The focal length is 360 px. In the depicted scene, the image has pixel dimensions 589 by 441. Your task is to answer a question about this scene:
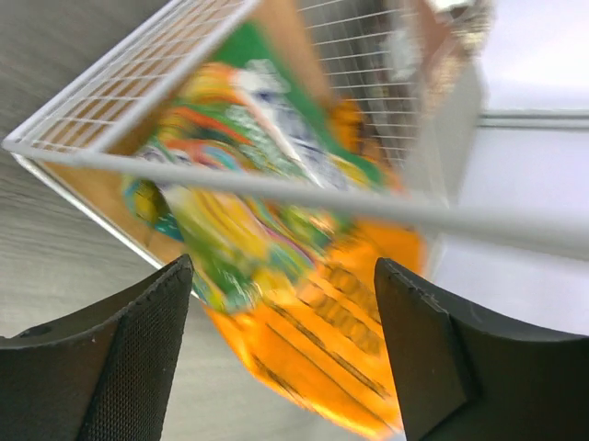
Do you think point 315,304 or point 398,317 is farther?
point 315,304

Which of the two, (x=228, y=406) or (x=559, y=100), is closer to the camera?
(x=228, y=406)

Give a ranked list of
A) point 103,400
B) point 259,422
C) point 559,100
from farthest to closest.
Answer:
point 559,100
point 259,422
point 103,400

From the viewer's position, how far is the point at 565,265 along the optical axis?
2.001 ft

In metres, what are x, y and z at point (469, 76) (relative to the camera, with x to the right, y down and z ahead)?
(0.286, -0.239, 0.586)

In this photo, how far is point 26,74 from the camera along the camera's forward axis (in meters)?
0.151

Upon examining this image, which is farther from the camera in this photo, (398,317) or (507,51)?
(507,51)

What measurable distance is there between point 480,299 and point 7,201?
2.340ft

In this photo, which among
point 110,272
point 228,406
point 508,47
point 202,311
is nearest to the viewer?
point 110,272

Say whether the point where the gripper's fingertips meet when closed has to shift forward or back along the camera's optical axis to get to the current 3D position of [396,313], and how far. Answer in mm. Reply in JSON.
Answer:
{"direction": "back", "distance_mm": 27}

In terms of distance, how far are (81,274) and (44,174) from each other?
0.054 meters

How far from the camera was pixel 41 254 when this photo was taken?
0.549ft

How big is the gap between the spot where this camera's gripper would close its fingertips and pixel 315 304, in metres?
0.113

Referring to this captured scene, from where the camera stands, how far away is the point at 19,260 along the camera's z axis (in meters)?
0.161

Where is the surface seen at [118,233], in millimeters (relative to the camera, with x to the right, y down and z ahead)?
(-91, 6, 185)

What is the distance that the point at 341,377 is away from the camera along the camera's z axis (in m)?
0.251

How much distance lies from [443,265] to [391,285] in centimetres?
65.6

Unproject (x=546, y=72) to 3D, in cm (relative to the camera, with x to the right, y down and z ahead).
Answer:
(40.6, -24.4, 57.7)

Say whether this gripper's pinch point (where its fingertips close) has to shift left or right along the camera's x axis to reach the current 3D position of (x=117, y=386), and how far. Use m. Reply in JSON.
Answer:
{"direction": "left", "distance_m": 0.037}

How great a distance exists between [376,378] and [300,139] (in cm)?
17.8

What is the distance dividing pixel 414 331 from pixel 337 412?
161 mm

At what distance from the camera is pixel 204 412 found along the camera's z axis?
0.267 metres

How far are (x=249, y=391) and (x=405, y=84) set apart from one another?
304mm

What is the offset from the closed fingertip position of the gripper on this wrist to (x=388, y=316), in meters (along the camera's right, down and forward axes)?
(0.037, 0.016, -0.019)

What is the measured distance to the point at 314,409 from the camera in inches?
9.07

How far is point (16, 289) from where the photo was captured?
16.2 cm

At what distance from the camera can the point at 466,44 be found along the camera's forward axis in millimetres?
415
